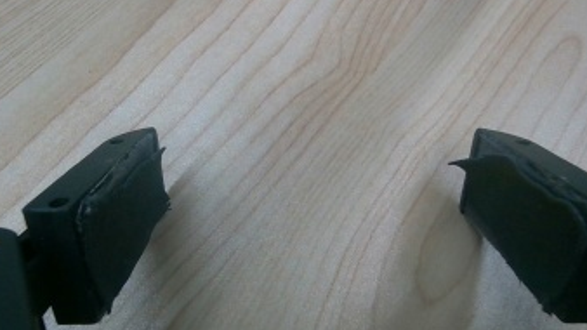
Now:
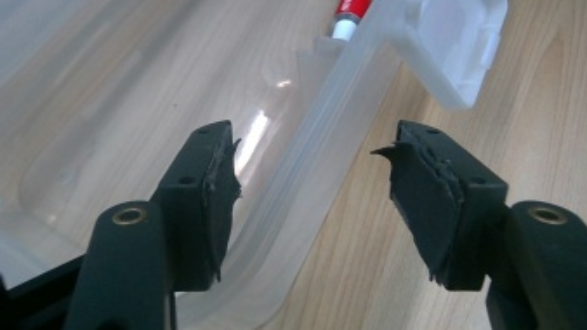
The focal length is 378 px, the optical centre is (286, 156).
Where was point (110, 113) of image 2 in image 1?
out of view
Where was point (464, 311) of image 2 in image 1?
[561, 0]
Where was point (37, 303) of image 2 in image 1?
on the gripper
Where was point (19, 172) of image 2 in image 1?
out of view
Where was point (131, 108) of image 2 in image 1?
out of view
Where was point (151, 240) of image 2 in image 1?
on the gripper
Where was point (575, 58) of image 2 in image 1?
out of view
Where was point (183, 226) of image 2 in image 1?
on the gripper
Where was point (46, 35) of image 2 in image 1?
out of view
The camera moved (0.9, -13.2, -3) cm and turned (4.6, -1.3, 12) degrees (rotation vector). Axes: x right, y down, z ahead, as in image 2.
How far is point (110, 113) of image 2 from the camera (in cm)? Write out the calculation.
In image 1: out of view, so can't triangulate
Estimated depth ≈ 24.1 cm
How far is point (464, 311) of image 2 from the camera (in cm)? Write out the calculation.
In image 1: (561, 0)
Lens distortion: small
Without the rotation = (561, 0) rotated by (-4.6, 1.3, -12) degrees = (529, -21)
Parallax in y = -21 - 311 = -332 px
Pixels from centre = -21 - 156 = -177 px
Depth = (focal length * move down - pixels from centre * move ahead) / parallax = (378 * (-13.2) - (-177) * (-3)) / (-332) = (-4989.6 - 531) / (-332) = -5520.6 / (-332) = 16.6 cm
